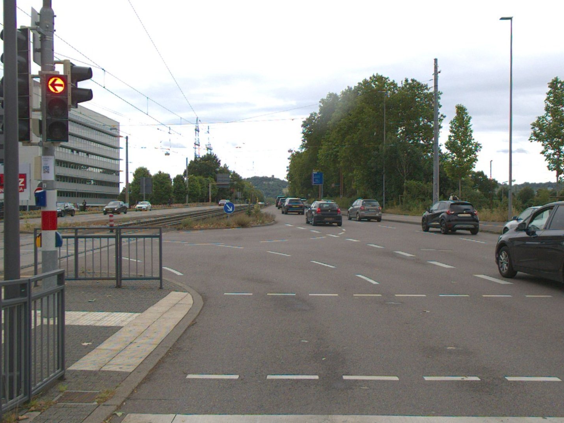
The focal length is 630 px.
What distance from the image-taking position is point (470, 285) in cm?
1192

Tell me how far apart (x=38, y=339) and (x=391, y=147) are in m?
58.6

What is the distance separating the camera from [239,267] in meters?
14.8

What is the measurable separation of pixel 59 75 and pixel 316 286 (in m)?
5.92

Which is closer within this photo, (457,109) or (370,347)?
(370,347)

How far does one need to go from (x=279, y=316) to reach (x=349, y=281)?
13.0 feet

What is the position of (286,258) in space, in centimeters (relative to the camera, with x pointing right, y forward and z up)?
(13, 1704, -122)

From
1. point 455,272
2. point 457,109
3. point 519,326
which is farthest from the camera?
point 457,109

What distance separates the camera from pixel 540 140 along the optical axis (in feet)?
115

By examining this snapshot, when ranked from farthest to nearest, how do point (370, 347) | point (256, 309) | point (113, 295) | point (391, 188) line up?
point (391, 188), point (113, 295), point (256, 309), point (370, 347)

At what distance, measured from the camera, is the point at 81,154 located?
833cm

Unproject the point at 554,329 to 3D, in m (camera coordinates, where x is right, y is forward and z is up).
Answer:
(3.40, 7.80, -1.41)

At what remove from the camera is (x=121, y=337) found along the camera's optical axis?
715cm

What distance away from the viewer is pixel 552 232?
11537mm

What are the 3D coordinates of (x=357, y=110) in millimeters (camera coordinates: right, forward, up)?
(8676, 72063, 10974)

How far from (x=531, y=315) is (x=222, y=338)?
4.44 m

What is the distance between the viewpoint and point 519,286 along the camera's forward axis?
462 inches

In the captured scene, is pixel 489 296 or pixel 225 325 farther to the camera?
pixel 489 296

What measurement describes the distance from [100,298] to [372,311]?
4183 millimetres

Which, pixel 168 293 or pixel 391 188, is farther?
pixel 391 188

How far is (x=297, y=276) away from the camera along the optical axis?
13264 millimetres

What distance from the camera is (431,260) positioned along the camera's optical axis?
55.8 feet

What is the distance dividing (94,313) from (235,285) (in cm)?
352
